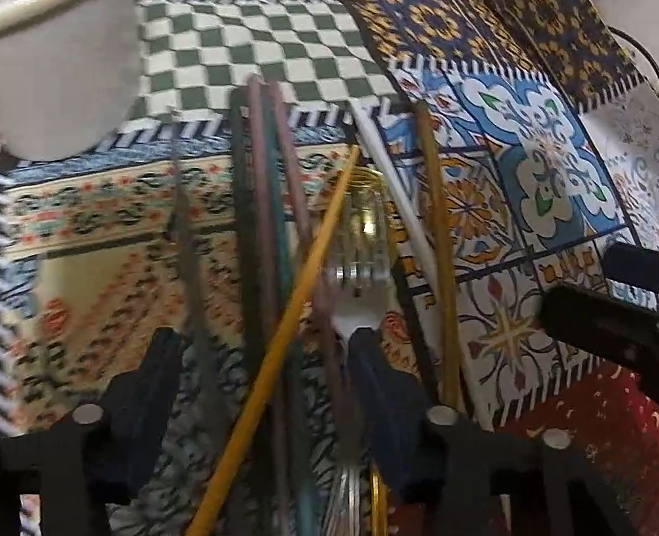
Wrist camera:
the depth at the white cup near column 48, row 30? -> Roughly 8.5 centimeters.
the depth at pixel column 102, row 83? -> Roughly 12.8 centimeters.
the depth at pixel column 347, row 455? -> Roughly 14.4 centimeters.
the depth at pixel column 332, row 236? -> Roughly 16.0 centimeters.
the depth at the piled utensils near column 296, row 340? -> Roughly 15.3 centimeters.
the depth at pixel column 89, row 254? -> Roughly 13.9 centimeters.
